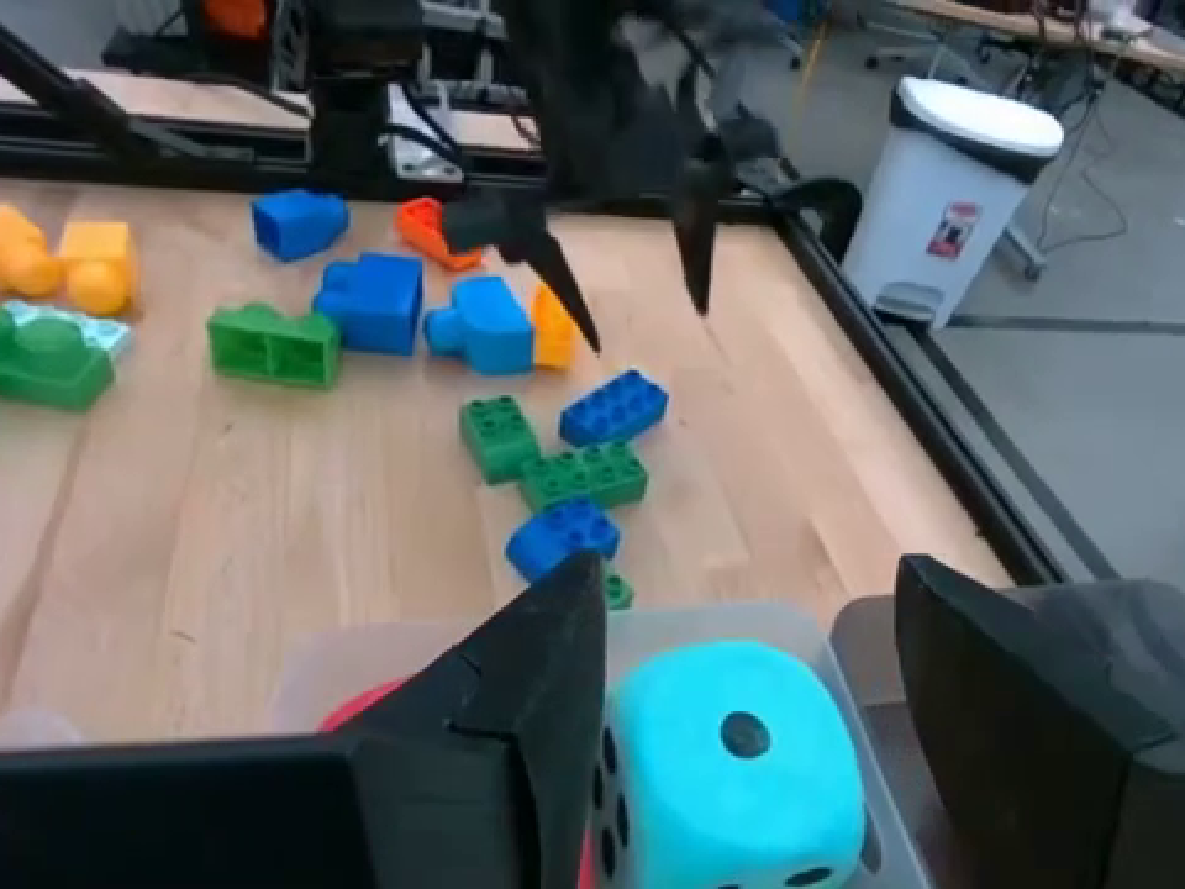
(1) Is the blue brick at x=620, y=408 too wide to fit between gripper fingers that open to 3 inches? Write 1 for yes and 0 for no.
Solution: 0
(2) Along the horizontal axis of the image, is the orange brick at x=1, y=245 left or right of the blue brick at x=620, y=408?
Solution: left
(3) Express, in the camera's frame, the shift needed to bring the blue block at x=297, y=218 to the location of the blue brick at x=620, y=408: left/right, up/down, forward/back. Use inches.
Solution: 8.6 inches to the right, then 5.0 inches down, then 1.9 inches back
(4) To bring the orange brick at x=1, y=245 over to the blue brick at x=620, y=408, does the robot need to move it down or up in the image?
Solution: down
